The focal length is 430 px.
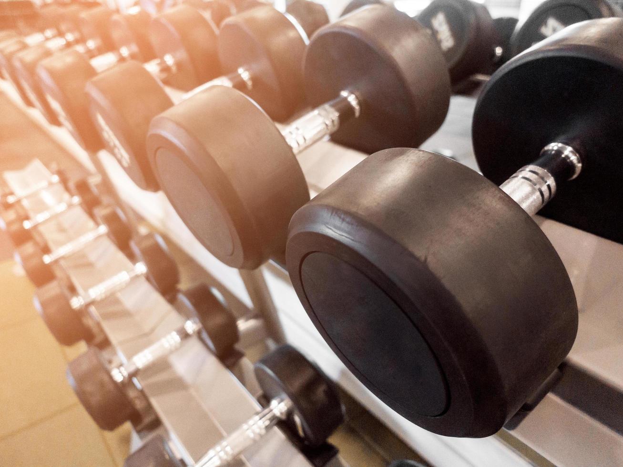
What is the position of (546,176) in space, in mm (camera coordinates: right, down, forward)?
(305, -74, 560)

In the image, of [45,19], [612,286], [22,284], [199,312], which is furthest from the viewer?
[45,19]

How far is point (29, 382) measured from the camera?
1223 millimetres

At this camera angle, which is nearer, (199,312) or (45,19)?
(199,312)

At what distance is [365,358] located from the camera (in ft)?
1.52

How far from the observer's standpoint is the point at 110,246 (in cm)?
129

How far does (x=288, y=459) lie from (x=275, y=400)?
0.10 meters

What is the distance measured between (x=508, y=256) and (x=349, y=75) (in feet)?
1.72

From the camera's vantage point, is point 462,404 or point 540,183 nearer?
point 462,404

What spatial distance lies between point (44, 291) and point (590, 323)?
44.5 inches

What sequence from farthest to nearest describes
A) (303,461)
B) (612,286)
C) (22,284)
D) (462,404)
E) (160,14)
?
(22,284) → (160,14) → (303,461) → (612,286) → (462,404)

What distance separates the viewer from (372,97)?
2.54 feet

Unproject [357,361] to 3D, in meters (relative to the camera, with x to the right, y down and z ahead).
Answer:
(0.05, 0.15, 0.49)

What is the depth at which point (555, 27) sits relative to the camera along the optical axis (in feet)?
3.00

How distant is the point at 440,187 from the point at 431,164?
32 mm

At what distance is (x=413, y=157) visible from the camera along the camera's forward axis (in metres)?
0.42

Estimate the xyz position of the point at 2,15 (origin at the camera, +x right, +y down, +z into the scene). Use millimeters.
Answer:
(-2166, -1527, 2963)

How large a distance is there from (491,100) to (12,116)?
3.77 metres

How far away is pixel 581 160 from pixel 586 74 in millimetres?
126

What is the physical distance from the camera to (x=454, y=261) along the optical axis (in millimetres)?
342

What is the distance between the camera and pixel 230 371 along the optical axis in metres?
0.94

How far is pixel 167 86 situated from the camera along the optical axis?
1361mm

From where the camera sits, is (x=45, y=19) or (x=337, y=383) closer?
(x=337, y=383)
